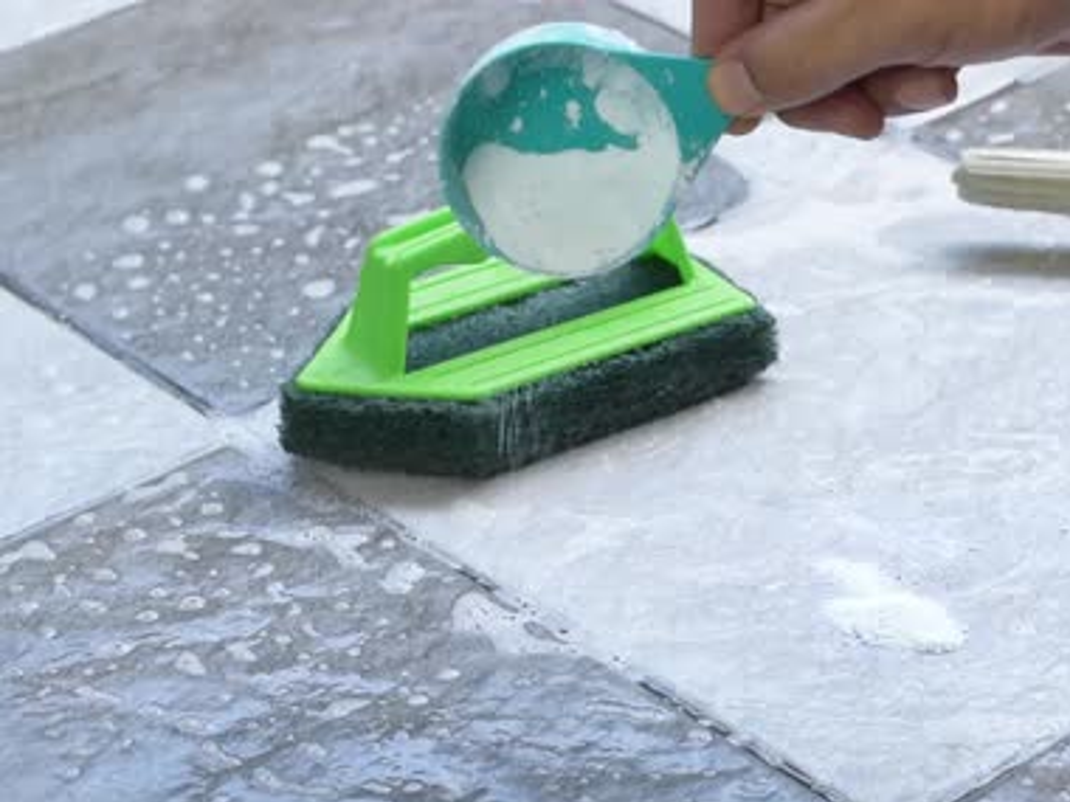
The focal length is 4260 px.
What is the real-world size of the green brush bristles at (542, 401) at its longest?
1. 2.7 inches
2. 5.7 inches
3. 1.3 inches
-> 2.
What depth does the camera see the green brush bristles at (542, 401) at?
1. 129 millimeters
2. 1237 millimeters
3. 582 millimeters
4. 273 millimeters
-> 2.
